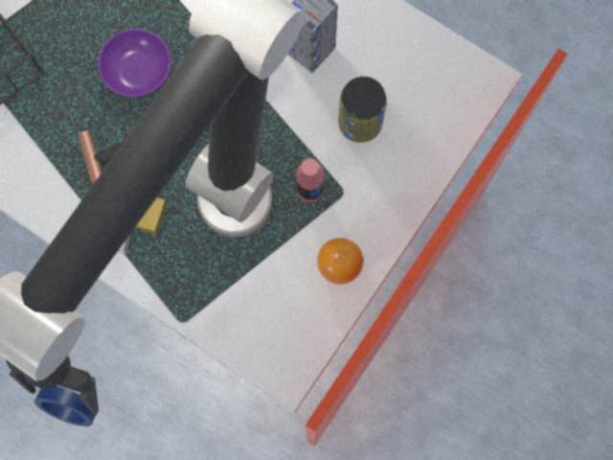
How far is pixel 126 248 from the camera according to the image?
1847 mm

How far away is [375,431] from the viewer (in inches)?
98.72

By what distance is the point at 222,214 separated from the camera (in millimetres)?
1824

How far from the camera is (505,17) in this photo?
2.761m

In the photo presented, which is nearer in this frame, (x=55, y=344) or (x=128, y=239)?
(x=55, y=344)

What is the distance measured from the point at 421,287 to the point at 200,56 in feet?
4.636

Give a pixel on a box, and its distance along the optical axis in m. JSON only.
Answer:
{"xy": [315, 33], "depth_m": 1.767}

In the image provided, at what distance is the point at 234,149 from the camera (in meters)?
1.553

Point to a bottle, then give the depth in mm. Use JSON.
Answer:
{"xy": [310, 180], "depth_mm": 1757}

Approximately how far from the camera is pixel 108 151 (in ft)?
6.128

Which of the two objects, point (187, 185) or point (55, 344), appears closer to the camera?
point (55, 344)

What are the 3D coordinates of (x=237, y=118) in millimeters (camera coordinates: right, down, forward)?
(-100, -161, 1469)

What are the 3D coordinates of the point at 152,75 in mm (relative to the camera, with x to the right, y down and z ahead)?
(-290, -292, 1925)

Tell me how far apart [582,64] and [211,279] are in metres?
1.380

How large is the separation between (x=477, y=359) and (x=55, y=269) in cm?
146.4

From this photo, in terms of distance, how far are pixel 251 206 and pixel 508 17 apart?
1.324 metres

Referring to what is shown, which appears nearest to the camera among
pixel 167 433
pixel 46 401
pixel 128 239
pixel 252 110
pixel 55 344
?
pixel 55 344

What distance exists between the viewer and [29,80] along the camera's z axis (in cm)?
192.0

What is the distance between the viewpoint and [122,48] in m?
1.928
